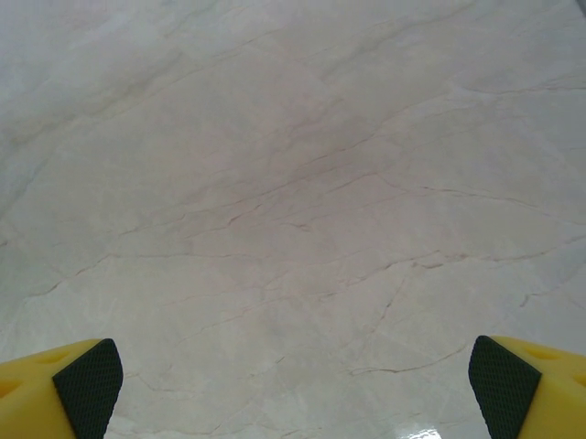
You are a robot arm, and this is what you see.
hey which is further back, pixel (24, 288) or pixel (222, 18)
Pixel (222, 18)

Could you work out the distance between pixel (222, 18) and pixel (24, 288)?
~10.3 inches

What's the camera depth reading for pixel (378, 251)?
~9.8 inches

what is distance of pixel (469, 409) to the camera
~8.8 inches

